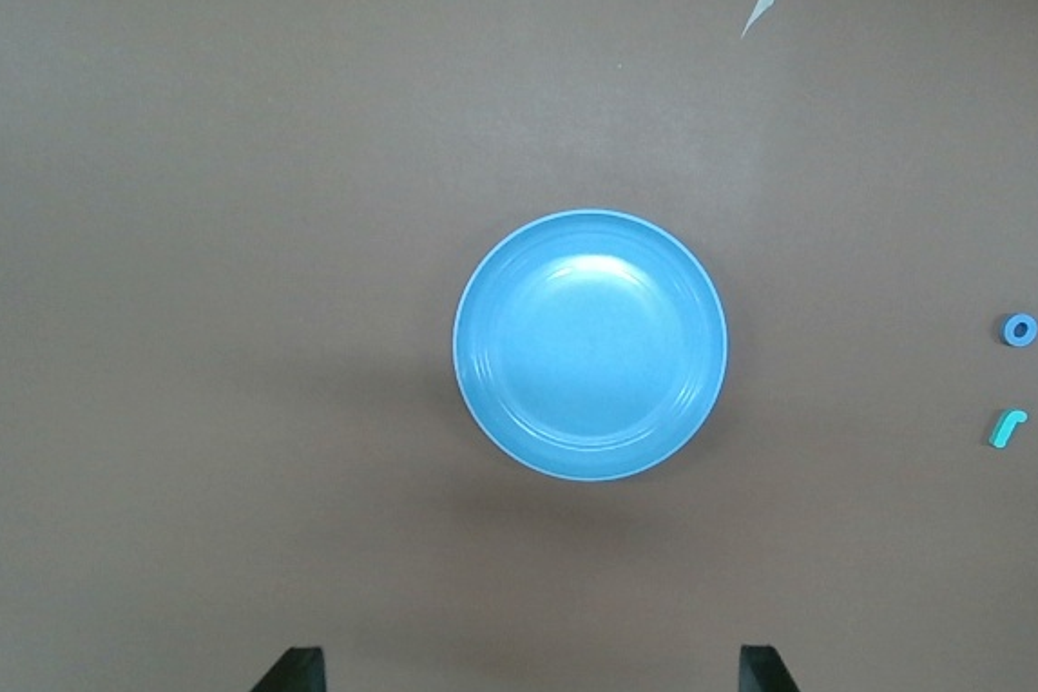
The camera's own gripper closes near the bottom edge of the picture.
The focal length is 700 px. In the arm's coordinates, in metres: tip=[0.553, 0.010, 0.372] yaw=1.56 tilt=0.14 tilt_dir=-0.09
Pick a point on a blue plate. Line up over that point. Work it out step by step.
Blue plate: at (587, 345)
Going straight down, the gripper lands at: (569, 365)
Error right in the image ≈ 0.014 m
Error up in the image ≈ 0.015 m
Image right, in the arm's axes = (cos(yaw), sin(yaw)) = (cos(1.56), sin(1.56)) = (0.011, 1.000)
Image up, in the arm's axes = (-sin(yaw), cos(yaw)) = (-1.000, 0.011)
Move = error right * image right + error up * image up = 0.014 * (0.011, 1.000) + 0.015 * (-1.000, 0.011) = (-0.015, 0.014) m
New position = tip + move = (0.553, 0.010) + (-0.015, 0.014) = (0.538, 0.024) m
Length of the move = sqrt((-0.015)^2 + 0.014^2) = 0.021 m
Lined up before moving (within 0.02 m)? 0.021 >= 0.02, so no
